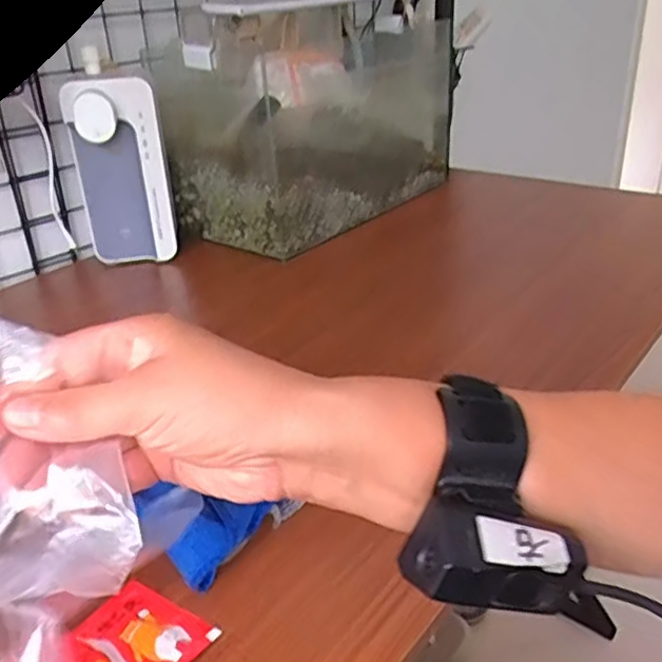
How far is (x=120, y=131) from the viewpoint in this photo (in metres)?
0.68

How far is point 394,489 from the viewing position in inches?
10.72

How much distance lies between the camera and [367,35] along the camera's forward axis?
936mm

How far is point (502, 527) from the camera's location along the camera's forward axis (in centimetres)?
25.1

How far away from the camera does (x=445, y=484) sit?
0.27m

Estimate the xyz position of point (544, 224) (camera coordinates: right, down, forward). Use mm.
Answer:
(297, -149, 923)

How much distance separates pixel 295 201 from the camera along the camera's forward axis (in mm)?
721

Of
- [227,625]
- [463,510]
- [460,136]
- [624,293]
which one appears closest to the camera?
[463,510]

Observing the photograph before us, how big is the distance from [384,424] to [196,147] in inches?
23.66

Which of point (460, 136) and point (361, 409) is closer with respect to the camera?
point (361, 409)

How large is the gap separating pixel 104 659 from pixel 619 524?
0.787 ft

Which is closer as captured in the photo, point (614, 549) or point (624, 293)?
point (614, 549)

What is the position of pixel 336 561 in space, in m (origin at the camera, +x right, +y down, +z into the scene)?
(0.003, 0.115, 0.331)

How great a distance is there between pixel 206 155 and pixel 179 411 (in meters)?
0.57

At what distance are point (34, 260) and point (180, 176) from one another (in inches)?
7.63

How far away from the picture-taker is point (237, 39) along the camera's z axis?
73.8cm

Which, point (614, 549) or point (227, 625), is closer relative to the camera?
point (614, 549)

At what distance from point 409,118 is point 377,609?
0.81 meters

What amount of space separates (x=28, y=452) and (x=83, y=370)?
3.8 centimetres

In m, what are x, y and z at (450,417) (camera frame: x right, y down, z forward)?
(0.049, 0.036, 0.272)

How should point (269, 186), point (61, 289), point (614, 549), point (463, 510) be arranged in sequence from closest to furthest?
point (463, 510) < point (614, 549) < point (269, 186) < point (61, 289)

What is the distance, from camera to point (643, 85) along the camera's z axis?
246.6 cm

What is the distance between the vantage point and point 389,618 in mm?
298
